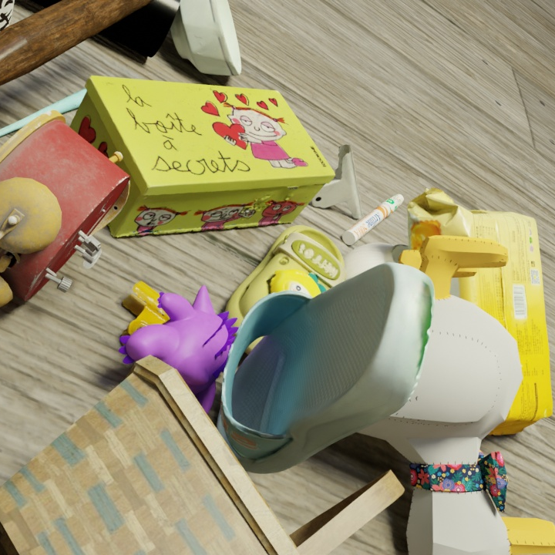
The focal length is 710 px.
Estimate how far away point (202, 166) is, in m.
0.610
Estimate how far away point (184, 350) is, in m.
0.479
